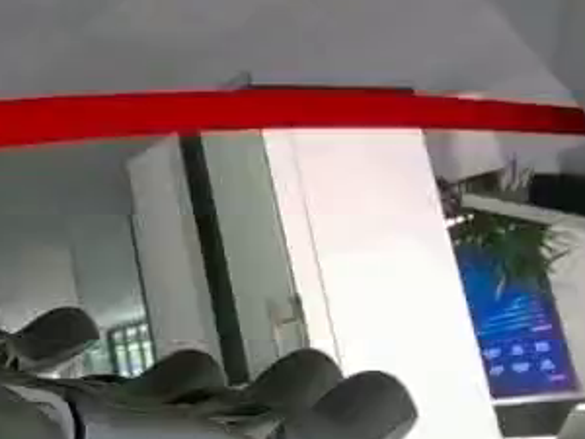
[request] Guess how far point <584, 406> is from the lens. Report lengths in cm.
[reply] About 833.5 cm
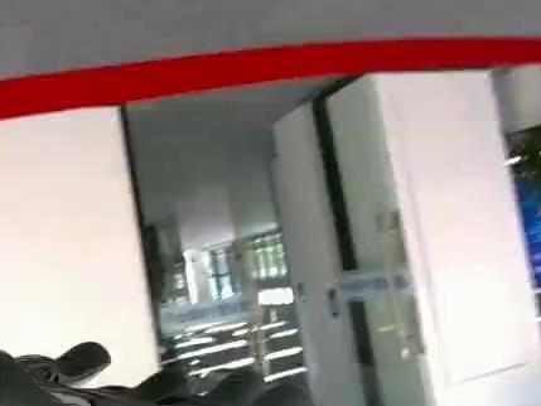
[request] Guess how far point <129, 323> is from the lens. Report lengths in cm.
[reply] About 276.6 cm
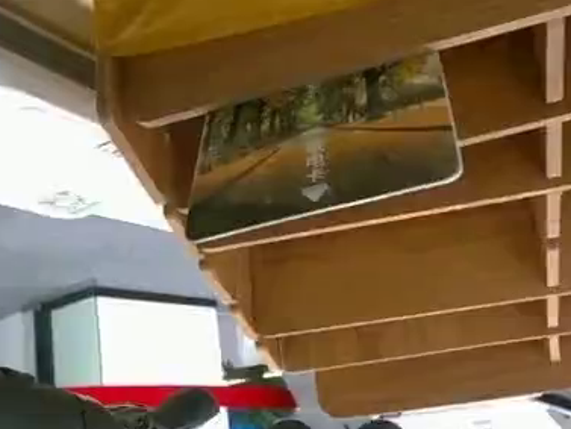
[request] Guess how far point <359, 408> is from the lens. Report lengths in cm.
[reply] About 26.8 cm
